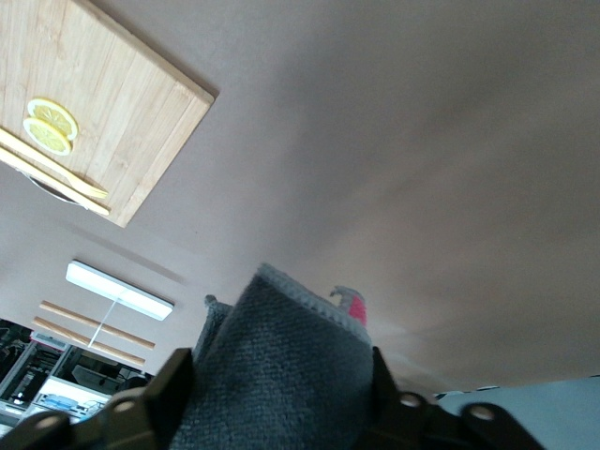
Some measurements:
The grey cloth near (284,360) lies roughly 1.4 inches from the fingertips.
